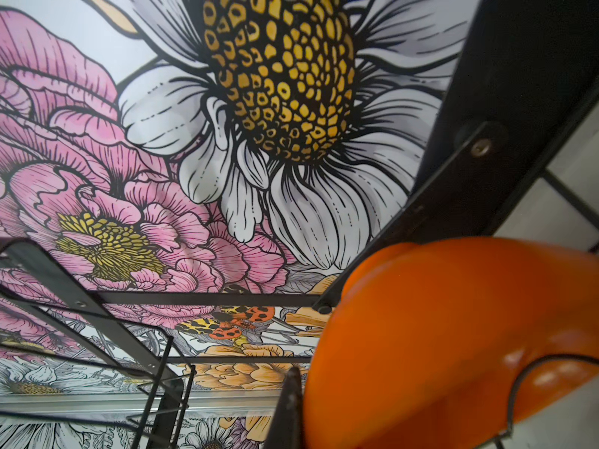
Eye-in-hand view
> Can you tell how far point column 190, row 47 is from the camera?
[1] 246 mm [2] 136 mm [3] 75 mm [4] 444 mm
[2] 136 mm
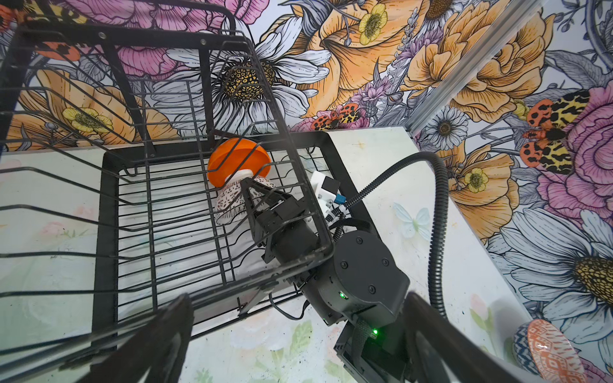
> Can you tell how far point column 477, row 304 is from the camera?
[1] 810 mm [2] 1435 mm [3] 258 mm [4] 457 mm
[4] 457 mm
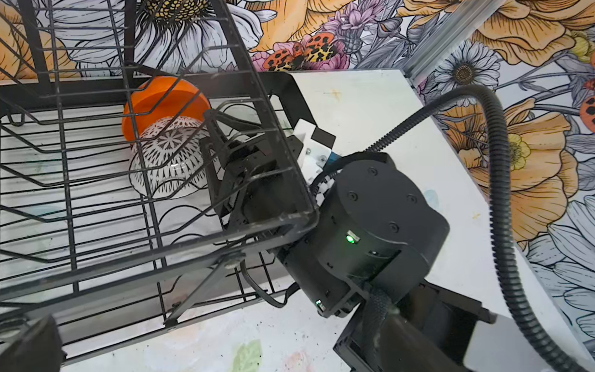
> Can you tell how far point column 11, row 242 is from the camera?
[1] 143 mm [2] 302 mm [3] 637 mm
[2] 302 mm
